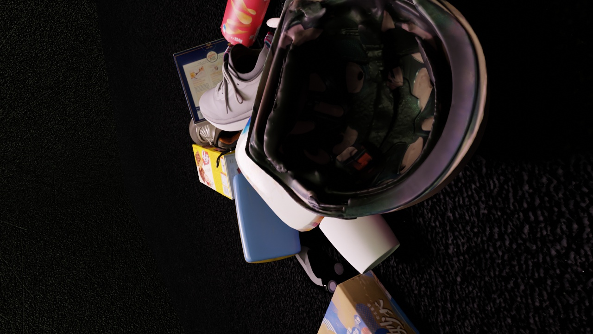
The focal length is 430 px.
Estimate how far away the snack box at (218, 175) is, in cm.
107.4
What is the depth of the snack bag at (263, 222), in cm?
81.0
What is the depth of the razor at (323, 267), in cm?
77.8
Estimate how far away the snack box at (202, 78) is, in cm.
82.1
